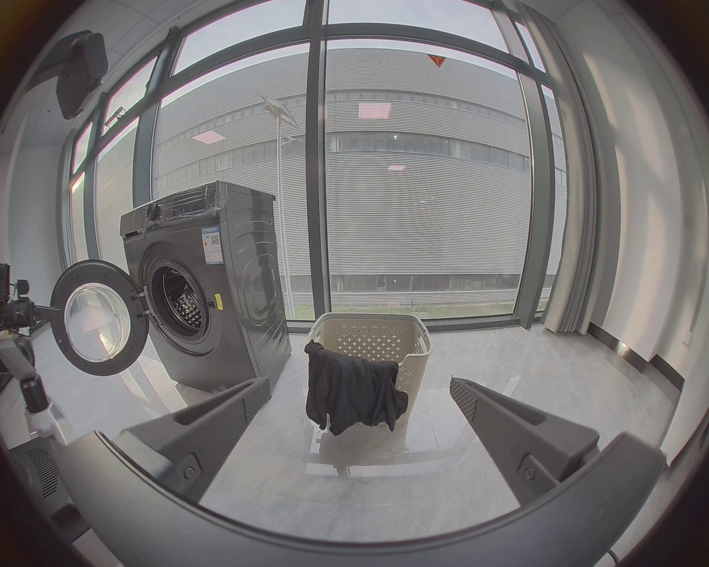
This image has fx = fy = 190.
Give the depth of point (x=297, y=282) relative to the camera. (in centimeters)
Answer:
That's 118.1 centimeters.
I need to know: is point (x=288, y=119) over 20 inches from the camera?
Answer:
yep
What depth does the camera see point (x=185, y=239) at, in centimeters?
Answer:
About 46.5 centimeters.
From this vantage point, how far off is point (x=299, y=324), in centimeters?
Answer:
Depth: 125.7 centimeters.
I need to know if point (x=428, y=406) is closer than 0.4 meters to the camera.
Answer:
nope
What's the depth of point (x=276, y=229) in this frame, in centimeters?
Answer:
Estimated at 108.2 centimeters.
